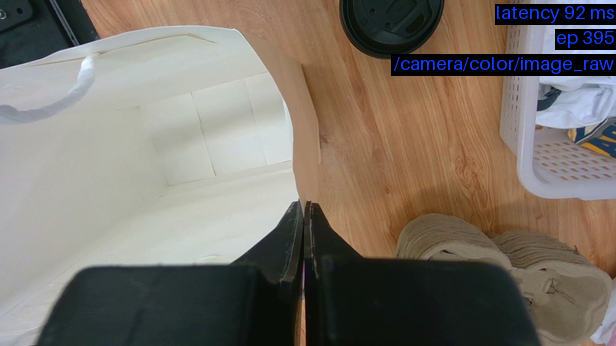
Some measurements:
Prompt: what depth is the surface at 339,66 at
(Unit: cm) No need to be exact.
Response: about 37 cm

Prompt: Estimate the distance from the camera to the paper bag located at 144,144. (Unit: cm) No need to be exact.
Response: about 36 cm

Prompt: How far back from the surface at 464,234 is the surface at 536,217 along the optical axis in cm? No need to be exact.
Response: about 8 cm

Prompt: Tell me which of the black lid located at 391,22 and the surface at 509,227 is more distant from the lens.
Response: the surface at 509,227

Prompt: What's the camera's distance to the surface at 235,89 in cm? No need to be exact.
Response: about 37 cm

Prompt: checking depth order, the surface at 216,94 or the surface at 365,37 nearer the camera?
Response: the surface at 365,37

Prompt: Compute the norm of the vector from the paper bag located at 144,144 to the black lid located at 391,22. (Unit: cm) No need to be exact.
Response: about 30 cm

